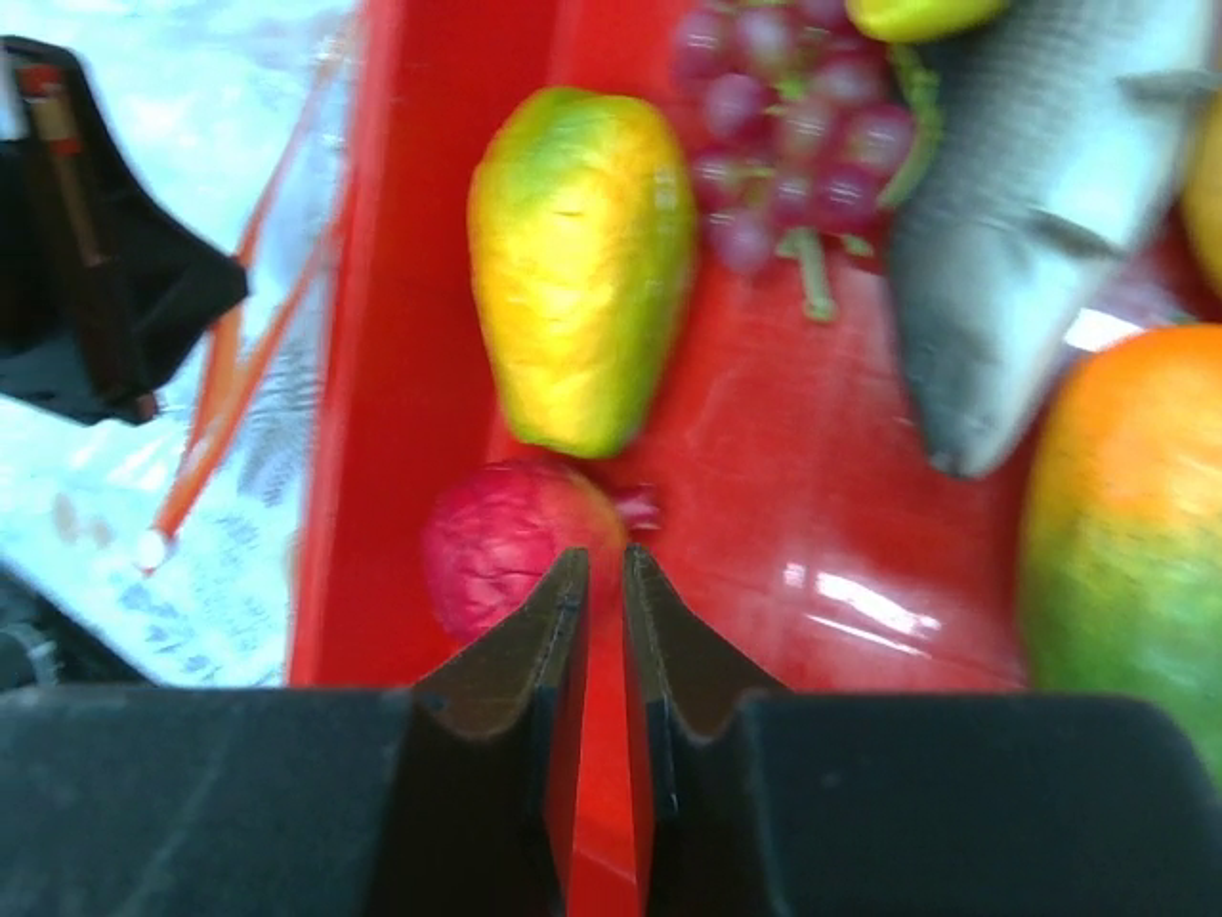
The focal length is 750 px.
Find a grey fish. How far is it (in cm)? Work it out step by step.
Pixel: (1032, 209)
Opposite edges: (928, 170), (1128, 257)
Apparent size = √((1128 − 928)² + (257 − 170)²) = 218 px
Real size ≈ 4.9 cm
Distance = focal length × real size / apparent size = 750 × 4.9 / 218 = 16.9 cm
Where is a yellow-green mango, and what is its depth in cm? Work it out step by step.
Pixel: (579, 266)
Opposite edges: (582, 90), (582, 457)
Apparent size = 457 − 90 = 367 px
Real size ≈ 10.5 cm
Distance = focal length × real size / apparent size = 750 × 10.5 / 367 = 21.5 cm
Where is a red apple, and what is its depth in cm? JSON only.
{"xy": [501, 553], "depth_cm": 21.9}
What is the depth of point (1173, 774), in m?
0.03
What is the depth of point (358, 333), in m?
0.23
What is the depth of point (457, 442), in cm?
27.7
